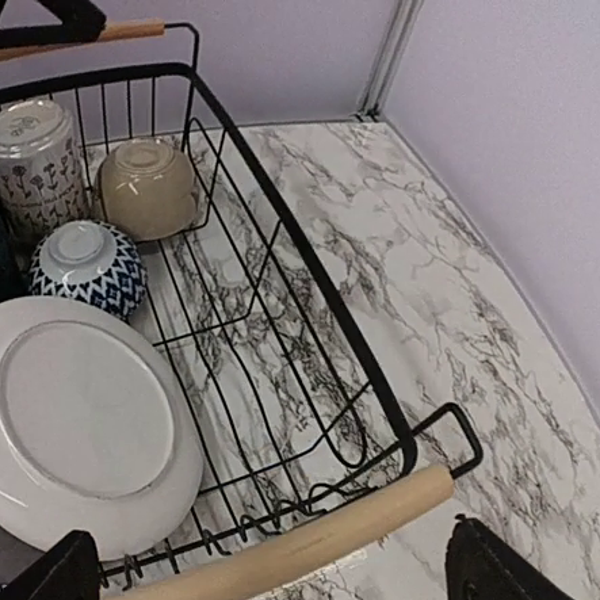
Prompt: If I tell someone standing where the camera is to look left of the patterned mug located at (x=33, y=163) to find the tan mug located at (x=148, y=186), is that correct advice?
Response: no

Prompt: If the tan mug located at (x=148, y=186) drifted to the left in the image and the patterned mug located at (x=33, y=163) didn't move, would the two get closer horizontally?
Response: yes

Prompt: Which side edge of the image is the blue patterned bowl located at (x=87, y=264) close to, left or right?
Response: left

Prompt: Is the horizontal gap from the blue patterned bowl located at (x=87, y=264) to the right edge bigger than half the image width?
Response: yes

